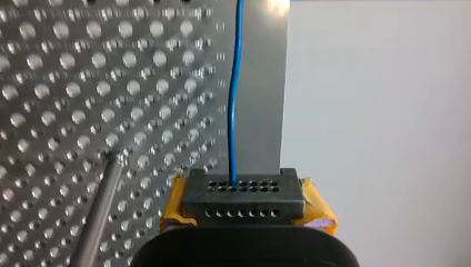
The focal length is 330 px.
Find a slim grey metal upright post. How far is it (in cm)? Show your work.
Position in the image: (100, 214)
Edge pixels: (90, 208), (108, 214)
Size in pixels = √((108 - 90)² + (214 - 208)²) = 19 px
True size ≈ 1.1 cm
Depth = focal length · true size / size in pixels = 330 · 1.1 / 19 = 19.1 cm
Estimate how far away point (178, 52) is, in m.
0.234
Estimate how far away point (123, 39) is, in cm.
22.4
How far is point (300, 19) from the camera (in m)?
0.282
